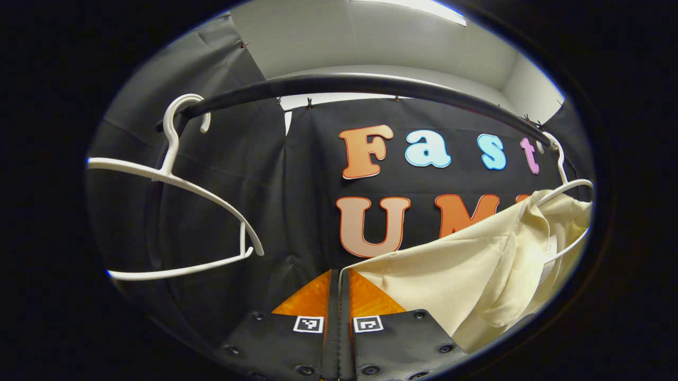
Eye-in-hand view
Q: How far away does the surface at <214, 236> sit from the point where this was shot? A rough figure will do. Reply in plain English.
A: The surface at <214, 236> is at a depth of 39 cm.
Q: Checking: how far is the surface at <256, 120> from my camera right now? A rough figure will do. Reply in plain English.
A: The z-distance from the camera to the surface at <256, 120> is 64 cm.
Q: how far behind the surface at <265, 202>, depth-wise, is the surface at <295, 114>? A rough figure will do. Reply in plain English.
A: The extra depth of the surface at <295, 114> over the surface at <265, 202> is 34 cm.
